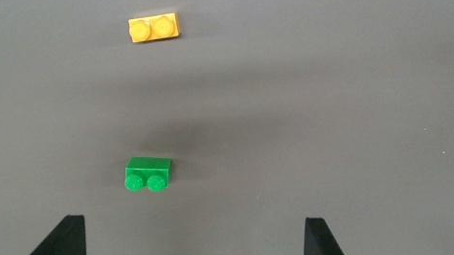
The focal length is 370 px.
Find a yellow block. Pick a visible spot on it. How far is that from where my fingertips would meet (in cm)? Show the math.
Where the fingertips would meet: pixel (197, 225), depth ≈ 16.4 cm
Yellow block: pixel (156, 27), depth ≈ 48.6 cm
Forward = object depth - fingertip depth = 48.6 - 16.4 = 32.2 cm
Right of the fingertips ≈ -7.3 cm
Down from the fingertips ≈ -13.7 cm
Distance = √(forward² + right² + down²) = √(32.2² + (-7.3)² + (-13.7)²) = 35.7 cm
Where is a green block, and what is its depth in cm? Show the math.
Pixel: (150, 172)
Edge pixels: (125, 174), (170, 174)
Apparent size = 170 - 125 = 45 px
Physical size ≈ 6.3 cm
Depth = focal length · physical size / apparent size = 370 · 6.3 / 45 = 51.8 cm
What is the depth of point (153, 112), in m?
0.556
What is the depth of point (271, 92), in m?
0.555
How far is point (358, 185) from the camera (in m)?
0.598
